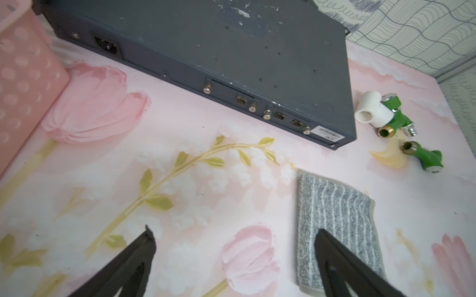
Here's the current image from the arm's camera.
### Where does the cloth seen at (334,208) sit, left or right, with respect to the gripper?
right

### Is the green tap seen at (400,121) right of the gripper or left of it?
right

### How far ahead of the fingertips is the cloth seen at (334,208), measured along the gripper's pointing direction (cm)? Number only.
11.4

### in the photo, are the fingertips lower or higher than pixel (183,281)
higher

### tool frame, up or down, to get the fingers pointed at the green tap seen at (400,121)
down

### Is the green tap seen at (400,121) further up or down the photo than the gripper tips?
up

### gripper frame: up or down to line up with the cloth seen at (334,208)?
down

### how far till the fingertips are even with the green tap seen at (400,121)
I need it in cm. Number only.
25.7

